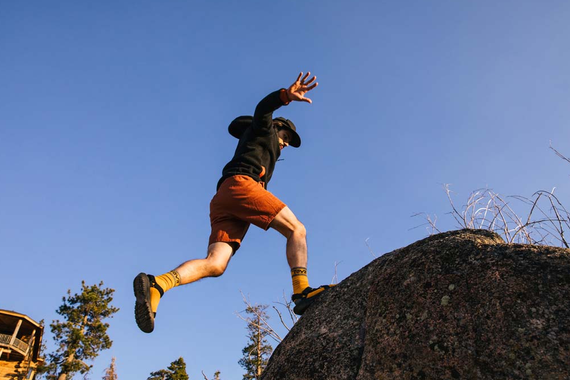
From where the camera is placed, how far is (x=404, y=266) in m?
2.65

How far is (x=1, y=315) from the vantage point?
31.3 meters

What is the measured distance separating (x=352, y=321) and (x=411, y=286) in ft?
1.58

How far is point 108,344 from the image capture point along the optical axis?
31.0 metres

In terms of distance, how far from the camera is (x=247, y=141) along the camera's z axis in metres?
4.33

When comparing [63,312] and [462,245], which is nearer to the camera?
[462,245]

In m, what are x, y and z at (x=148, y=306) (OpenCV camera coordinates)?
(-0.96, 0.82, 3.10)

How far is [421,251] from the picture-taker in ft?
8.85

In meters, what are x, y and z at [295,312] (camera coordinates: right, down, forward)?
(0.08, 0.96, 3.48)

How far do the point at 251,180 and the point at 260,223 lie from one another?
1.32 feet

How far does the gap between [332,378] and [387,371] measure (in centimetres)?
35

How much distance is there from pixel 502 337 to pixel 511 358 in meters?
0.10

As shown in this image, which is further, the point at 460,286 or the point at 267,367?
the point at 267,367

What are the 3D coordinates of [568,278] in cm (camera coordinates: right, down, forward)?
(130, 41, 204)

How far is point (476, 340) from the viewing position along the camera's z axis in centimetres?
204

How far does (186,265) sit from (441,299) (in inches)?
79.5

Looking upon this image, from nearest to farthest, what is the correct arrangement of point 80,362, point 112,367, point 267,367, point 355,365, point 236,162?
1. point 355,365
2. point 267,367
3. point 236,162
4. point 80,362
5. point 112,367

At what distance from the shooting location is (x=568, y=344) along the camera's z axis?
1.83 metres

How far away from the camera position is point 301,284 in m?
3.69

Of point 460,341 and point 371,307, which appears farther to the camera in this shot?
point 371,307

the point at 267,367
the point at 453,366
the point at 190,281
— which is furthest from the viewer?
the point at 190,281

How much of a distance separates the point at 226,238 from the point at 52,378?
1286 inches

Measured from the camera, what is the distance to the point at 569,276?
2046 mm
